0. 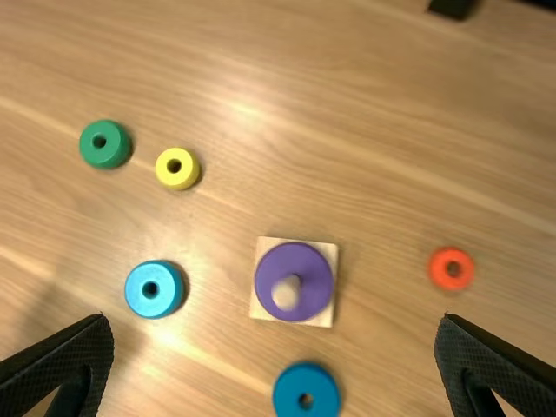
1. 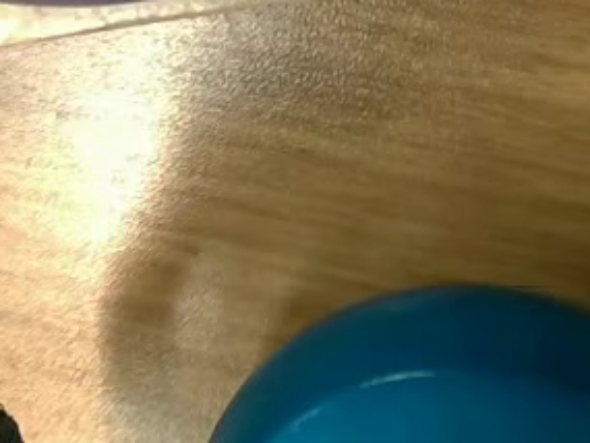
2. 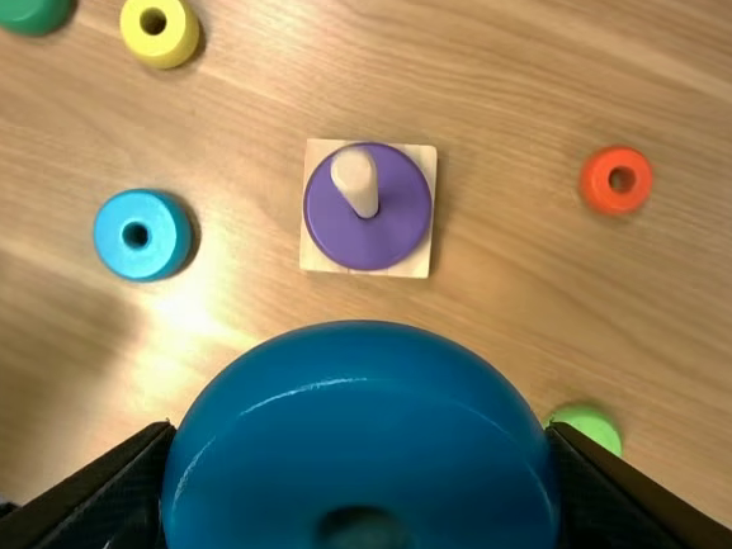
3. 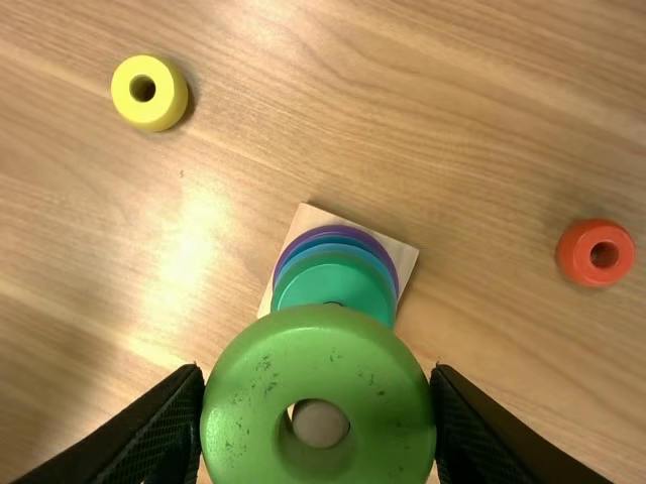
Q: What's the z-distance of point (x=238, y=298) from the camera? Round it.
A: about 0.28 metres
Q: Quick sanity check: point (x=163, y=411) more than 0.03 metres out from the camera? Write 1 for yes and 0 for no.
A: 1
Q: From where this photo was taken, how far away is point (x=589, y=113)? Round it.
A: about 0.25 metres
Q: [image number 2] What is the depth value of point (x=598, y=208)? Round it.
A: about 0.32 metres
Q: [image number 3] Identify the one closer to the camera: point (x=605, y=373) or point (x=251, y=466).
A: point (x=251, y=466)
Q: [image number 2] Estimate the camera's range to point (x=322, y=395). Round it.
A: about 0.07 metres
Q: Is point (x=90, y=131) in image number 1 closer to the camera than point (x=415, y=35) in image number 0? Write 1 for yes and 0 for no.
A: 1
